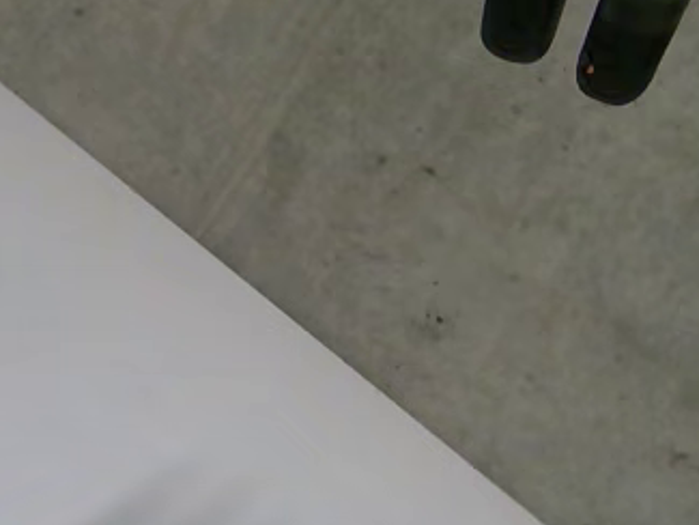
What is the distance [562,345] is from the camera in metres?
0.660

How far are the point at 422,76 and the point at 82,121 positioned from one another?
31.4cm

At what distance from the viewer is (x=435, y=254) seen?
68.1 cm

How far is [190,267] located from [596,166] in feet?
1.044

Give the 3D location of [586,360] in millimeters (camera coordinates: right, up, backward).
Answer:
(176, -74, -657)

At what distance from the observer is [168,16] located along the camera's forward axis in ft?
2.376

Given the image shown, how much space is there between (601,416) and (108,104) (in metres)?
0.490

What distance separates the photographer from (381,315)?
69.9 centimetres

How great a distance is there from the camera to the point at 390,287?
694mm

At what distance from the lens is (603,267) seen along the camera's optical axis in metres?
0.646

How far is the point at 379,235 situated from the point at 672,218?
0.214 metres

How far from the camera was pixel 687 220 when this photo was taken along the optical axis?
62.6 cm

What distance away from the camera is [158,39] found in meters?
0.730

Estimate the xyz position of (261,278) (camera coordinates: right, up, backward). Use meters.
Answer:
(-0.077, -0.014, -0.727)

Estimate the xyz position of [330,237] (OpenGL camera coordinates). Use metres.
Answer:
(-0.017, 0.020, -0.704)

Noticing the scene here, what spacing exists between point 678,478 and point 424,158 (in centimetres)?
30.5

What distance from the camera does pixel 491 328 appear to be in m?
0.675

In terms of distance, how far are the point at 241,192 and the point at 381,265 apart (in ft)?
0.446
